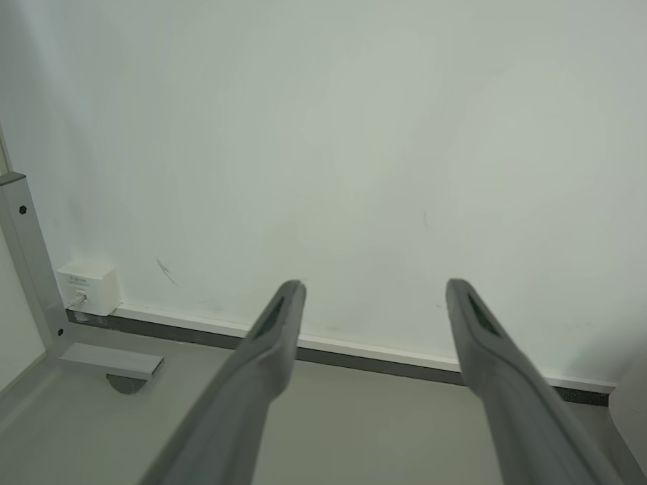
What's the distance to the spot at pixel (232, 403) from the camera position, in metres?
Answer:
0.069 m
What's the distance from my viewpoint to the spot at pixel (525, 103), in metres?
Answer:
0.488 m
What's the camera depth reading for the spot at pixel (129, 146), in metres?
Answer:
0.612 m
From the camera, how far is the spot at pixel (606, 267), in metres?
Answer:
0.570 m
